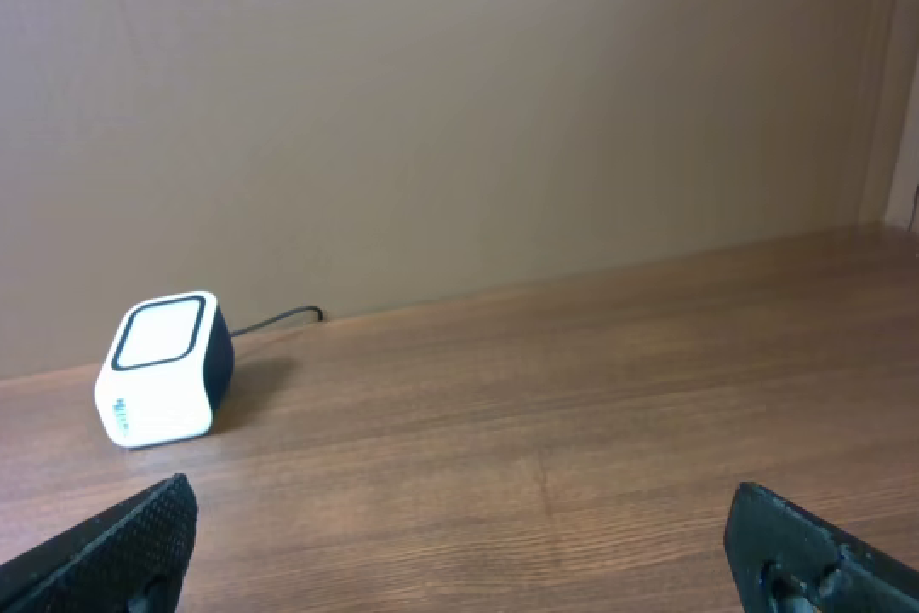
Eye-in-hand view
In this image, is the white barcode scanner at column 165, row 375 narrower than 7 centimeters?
No
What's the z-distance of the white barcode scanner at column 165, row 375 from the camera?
44.3 centimeters
